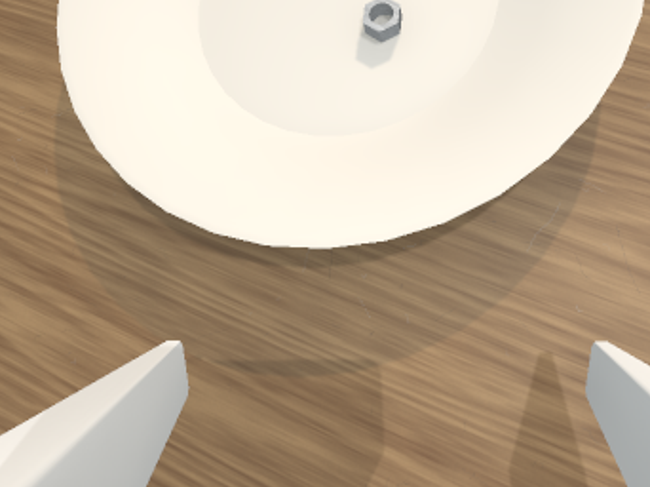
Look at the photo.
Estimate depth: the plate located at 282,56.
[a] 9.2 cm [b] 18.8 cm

[b]

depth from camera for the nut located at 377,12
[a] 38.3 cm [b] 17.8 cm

[b]

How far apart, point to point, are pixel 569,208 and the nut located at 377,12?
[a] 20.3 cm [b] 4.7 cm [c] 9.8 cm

[c]

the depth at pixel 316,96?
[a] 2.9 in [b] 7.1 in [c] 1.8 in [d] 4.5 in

[b]

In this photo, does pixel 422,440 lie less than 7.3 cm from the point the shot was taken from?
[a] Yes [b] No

[b]

